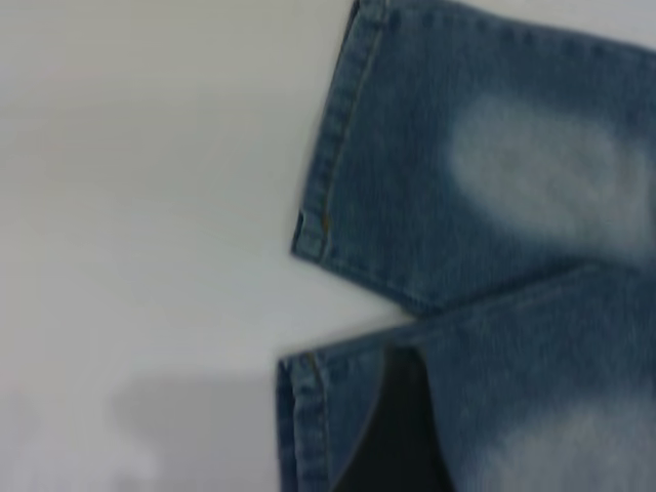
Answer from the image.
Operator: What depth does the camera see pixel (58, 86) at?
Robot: 37.8 cm
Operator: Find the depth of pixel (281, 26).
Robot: 42.0 cm
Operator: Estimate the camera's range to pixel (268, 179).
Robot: 38.9 cm
